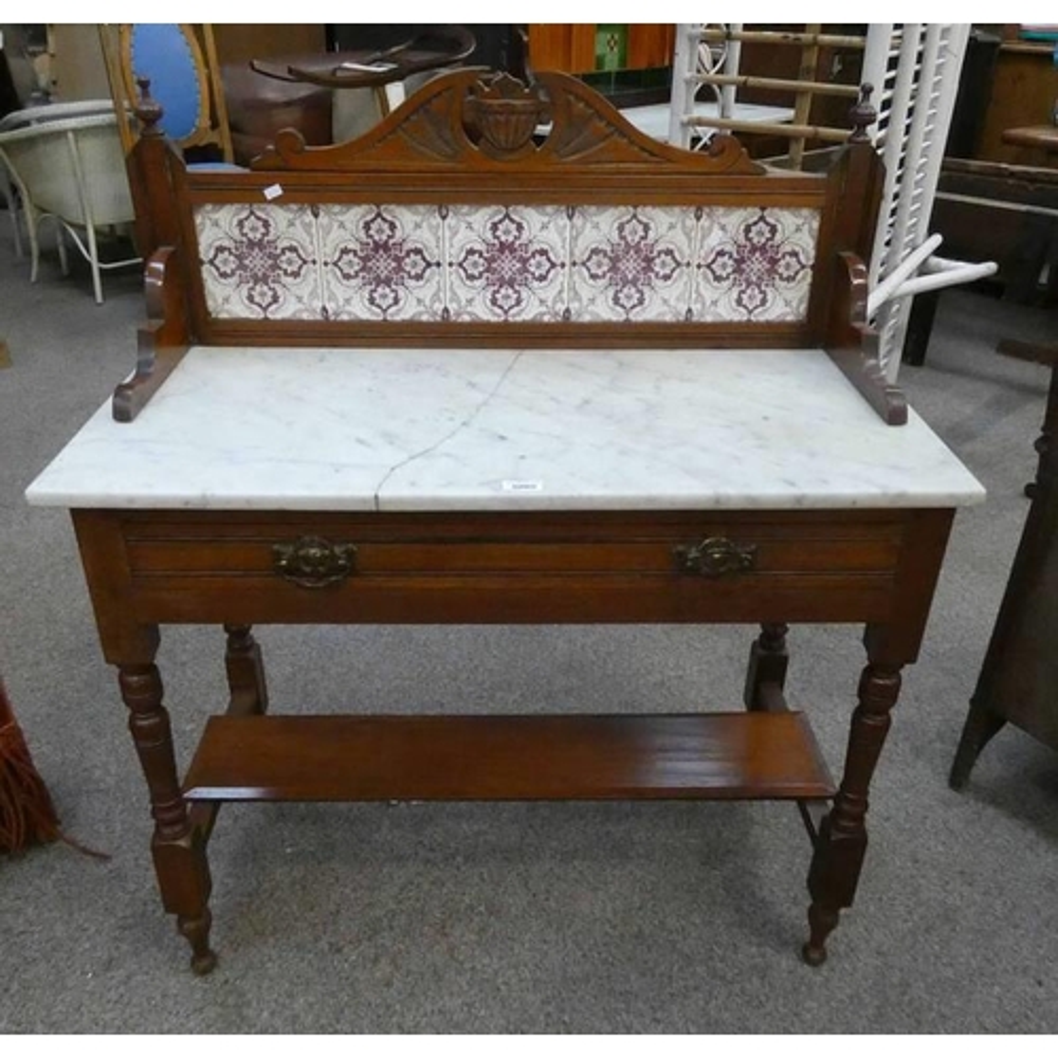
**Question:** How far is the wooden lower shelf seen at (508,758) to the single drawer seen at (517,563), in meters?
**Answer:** It's about 0.407 meters.

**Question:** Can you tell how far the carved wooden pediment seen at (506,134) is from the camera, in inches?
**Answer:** 71.1 inches, roughly.

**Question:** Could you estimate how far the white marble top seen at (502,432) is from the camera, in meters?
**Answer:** The depth is 1.706 meters.

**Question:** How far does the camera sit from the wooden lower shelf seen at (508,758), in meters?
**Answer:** Looks like 1.977 meters.

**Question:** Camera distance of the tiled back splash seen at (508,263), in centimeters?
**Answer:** It's roughly 188.0 centimeters from the lens.

